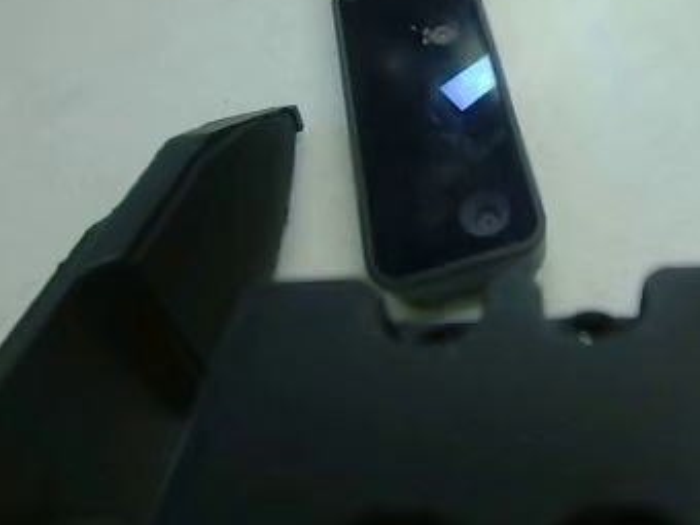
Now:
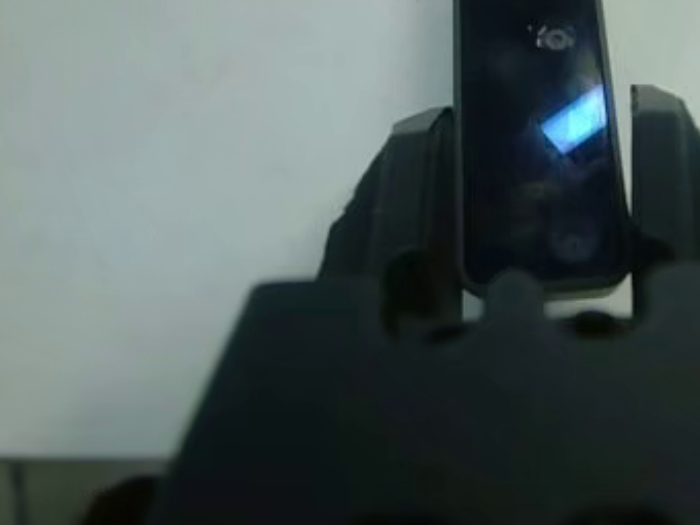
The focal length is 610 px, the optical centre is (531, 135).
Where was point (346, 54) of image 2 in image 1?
[202, 73]
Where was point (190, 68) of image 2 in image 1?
[43, 105]
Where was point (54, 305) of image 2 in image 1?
out of view
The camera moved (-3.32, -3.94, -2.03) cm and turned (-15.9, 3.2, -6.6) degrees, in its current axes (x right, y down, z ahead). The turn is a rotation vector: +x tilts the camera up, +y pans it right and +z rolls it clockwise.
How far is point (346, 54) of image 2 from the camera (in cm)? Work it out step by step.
Match in image 1: (202, 73)
Lens distortion: small
With the camera's turn undone = (202, 73) rotated by (15.9, -3.2, 6.6) degrees = (148, -159)
Shift in y = -159 - 54 = -213 px
Pixels from centre = -159 - 135 = -294 px
Depth = (focal length * move down - pixels from centre * move ahead) / shift = (610 * (-3.94) - (-294) * (-2.03)) / (-213) = (-2403.4 - 596.82) / (-213) = -3000.22 / (-213) = 14.1 cm
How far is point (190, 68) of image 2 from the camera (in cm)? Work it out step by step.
Match in image 1: (43, 105)
Lens distortion: small
With the camera's turn undone = (43, 105) rotated by (15.9, -3.2, 6.6) degrees = (-35, -145)
Shift in x = -35 - 190 = -225 px
Pixels from centre = -35 - 531 = -566 px
Depth = (focal length * move right - pixels from centre * move ahead) / shift = (610 * (-3.32) - (-566) * (-2.03)) / (-225) = (-2025.2 - 1148.98) / (-225) = -3174.18 / (-225) = 14.1 cm
